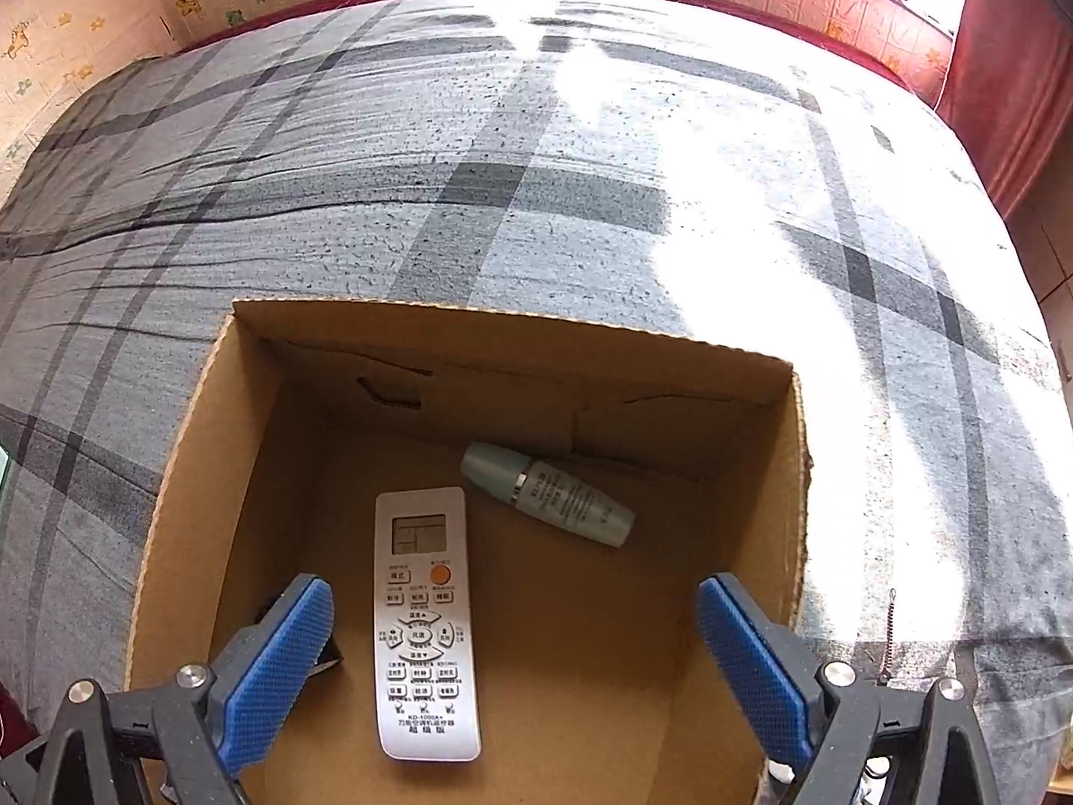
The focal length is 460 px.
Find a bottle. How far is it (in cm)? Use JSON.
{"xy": [547, 494], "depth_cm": 21.0}
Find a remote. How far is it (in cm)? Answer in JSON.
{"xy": [424, 623], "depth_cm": 19.7}
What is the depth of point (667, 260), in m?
0.279
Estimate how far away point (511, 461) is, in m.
0.217
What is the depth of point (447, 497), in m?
0.224
